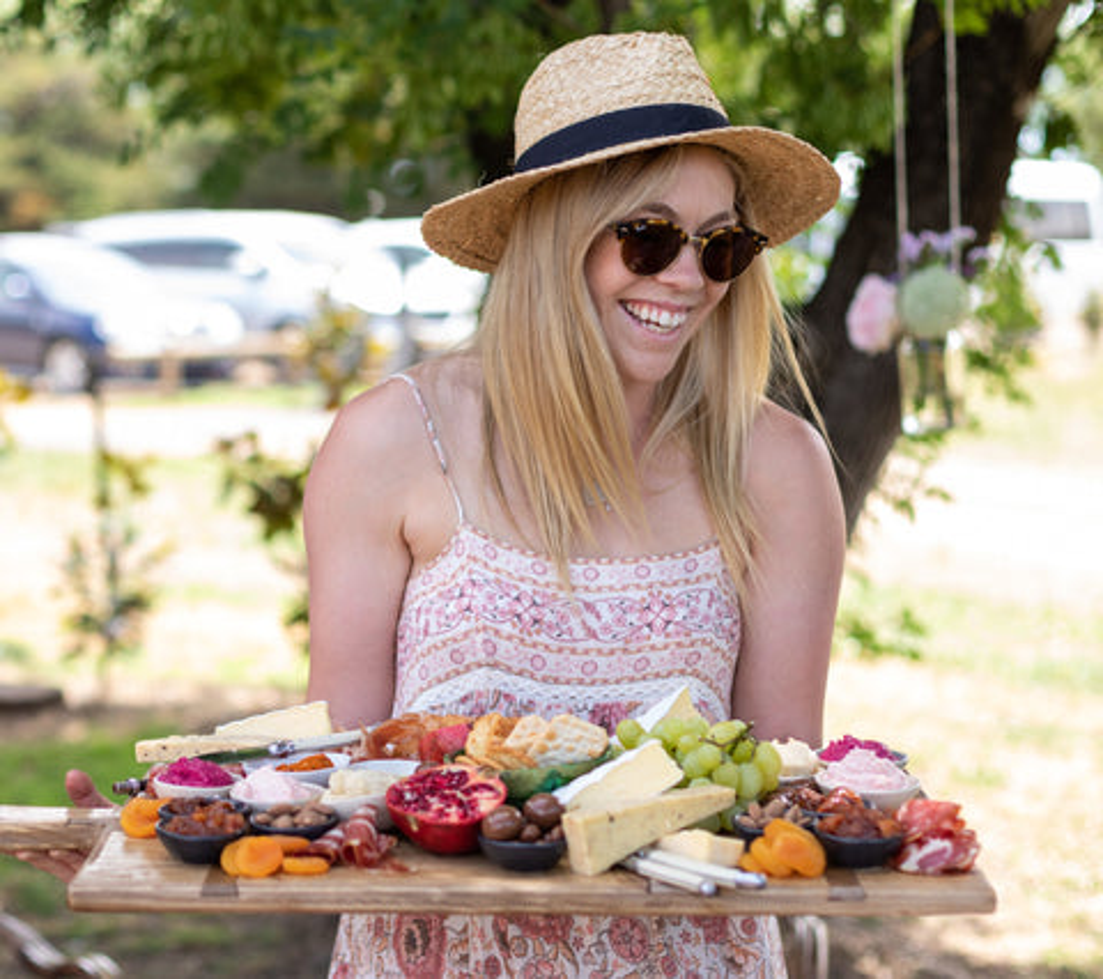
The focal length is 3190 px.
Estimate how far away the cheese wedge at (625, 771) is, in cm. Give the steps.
Edge pixels: (566, 810), (671, 758)
Physical size across the line of sight ≈ 9.6 cm
Apparent size = √((671 − 566)² + (810 − 758)²) = 117 px
Distance from the camera = focal length × physical size ÷ apparent size = 3190 × 9.6 ÷ 117 = 261.7 cm
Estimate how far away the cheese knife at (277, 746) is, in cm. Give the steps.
Edge pixels: (206, 759), (362, 739)
Physical size across the line of sight ≈ 13.6 cm
Apparent size = √((362 − 206)² + (759 − 739)²) = 157 px
Distance from the camera = focal length × physical size ÷ apparent size = 3190 × 13.6 ÷ 157 = 276.3 cm
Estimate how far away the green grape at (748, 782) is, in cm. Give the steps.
Edge pixels: (751, 761), (749, 801)
Physical size across the line of sight ≈ 3.3 cm
Apparent size = √((751 − 749)² + (801 − 761)²) = 40 px
Distance from the camera = focal length × physical size ÷ apparent size = 3190 × 3.3 ÷ 40 = 263.2 cm
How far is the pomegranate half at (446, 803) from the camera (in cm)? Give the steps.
Edge pixels: (385, 799), (506, 799)
Physical size across the line of sight ≈ 9.7 cm
Apparent size = 506 − 385 = 121 px
Distance from the camera = focal length × physical size ÷ apparent size = 3190 × 9.7 ÷ 121 = 255.7 cm
